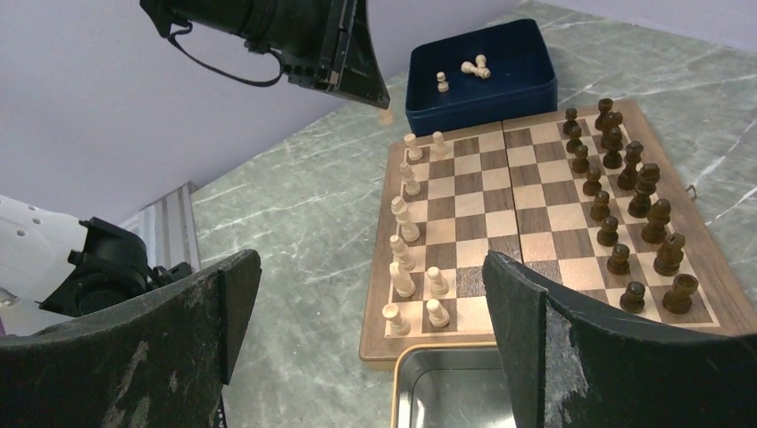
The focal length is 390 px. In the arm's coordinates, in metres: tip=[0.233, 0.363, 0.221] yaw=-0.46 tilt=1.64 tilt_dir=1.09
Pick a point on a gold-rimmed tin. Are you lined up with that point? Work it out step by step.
Gold-rimmed tin: at (455, 392)
Going straight down, the gripper lands at: (460, 422)
Offset right in the picture ≈ -0.001 m
Offset up in the picture ≈ 0.022 m
Picture right, in the arm's axes = (cos(yaw), sin(yaw)) = (cos(-0.46), sin(-0.46)) = (0.896, -0.444)
Picture up, in the arm's axes = (-sin(yaw), cos(yaw)) = (0.444, 0.896)
Move = offset right × picture right + offset up × picture up = -0.001 × (0.896, -0.444) + 0.022 × (0.444, 0.896) = (0.009, 0.020) m
Target = tip + move = (0.233, 0.363) + (0.009, 0.020) = (0.242, 0.383) m
Length of the move = √(0.009² + 0.020²) = 0.022 m
Lined up (within 0.02 m)? 0.022 ≥ 0.02, so no
